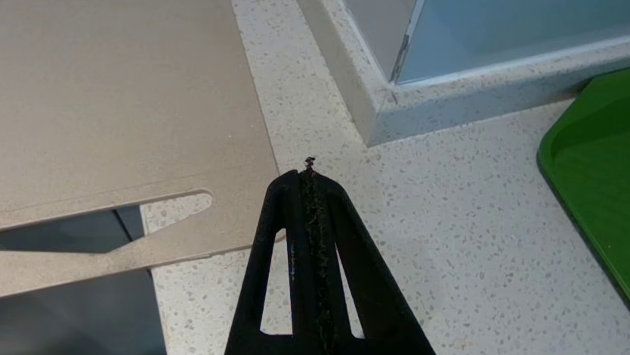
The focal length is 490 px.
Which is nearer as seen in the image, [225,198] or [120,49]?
[225,198]

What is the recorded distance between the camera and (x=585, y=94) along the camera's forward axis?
0.363 m

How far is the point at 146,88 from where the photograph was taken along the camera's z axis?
360mm

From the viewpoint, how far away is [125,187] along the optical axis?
31.7 centimetres

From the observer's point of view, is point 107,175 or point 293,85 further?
point 293,85

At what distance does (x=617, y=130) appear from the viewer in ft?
1.215

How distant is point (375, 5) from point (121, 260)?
22.9 centimetres

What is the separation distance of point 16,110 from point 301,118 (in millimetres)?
212

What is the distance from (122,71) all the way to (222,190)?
0.133 m

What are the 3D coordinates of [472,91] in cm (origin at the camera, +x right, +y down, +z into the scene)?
(10.3, -5.7, 33.9)

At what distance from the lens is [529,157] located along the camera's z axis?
357 millimetres

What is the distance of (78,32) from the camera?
38.4cm

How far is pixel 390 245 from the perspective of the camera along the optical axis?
0.312m

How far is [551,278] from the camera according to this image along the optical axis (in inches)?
12.08

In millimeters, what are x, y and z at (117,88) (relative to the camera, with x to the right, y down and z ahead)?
(-150, -68, 358)

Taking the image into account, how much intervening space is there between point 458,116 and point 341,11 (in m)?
0.114

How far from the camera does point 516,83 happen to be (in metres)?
0.347

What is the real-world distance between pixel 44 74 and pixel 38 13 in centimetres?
7.3

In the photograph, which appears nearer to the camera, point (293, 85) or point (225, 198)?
point (225, 198)

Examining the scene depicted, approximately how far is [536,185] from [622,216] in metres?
0.053

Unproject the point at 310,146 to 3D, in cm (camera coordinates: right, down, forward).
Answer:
(-0.5, -2.2, 34.8)
